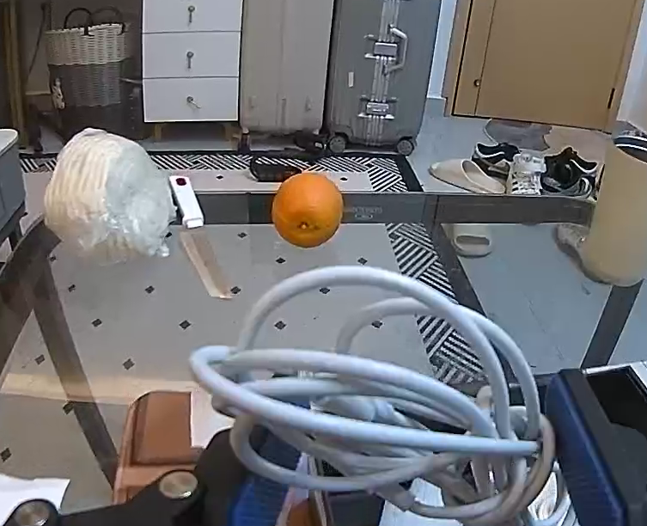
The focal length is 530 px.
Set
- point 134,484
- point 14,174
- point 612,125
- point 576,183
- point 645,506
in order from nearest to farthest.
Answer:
1. point 645,506
2. point 134,484
3. point 14,174
4. point 576,183
5. point 612,125

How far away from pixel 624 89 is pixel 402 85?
4.471ft

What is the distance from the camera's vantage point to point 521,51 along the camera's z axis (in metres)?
2.143

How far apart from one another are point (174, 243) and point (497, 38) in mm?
2094

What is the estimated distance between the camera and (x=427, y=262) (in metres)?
0.472

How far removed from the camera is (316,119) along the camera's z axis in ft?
5.889

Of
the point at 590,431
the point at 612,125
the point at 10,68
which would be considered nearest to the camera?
the point at 590,431

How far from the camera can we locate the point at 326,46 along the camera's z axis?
164.5cm

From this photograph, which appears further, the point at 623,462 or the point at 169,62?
the point at 169,62

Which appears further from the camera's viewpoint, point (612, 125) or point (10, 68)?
point (612, 125)

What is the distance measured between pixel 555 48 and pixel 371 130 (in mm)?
1089

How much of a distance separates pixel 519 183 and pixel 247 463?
5.180ft

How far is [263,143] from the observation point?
183.8cm

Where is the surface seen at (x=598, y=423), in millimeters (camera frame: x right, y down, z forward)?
(51, 31, 87)

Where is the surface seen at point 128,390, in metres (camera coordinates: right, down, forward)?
(-0.132, 0.084, 0.329)

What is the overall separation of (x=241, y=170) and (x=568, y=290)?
1.364 m

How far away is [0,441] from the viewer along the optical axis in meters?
0.280

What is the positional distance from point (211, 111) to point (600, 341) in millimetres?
1632

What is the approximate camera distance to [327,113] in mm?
1810

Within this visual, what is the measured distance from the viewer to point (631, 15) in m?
2.022

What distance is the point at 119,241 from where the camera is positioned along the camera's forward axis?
0.420 m

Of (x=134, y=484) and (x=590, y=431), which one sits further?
(x=134, y=484)

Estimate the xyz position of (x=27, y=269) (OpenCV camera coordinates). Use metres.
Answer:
(-0.275, 0.008, 0.433)
